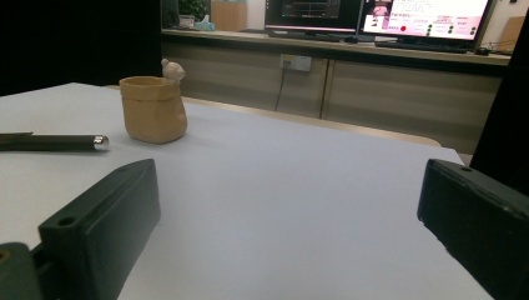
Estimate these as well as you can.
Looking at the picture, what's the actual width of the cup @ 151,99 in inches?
3.0
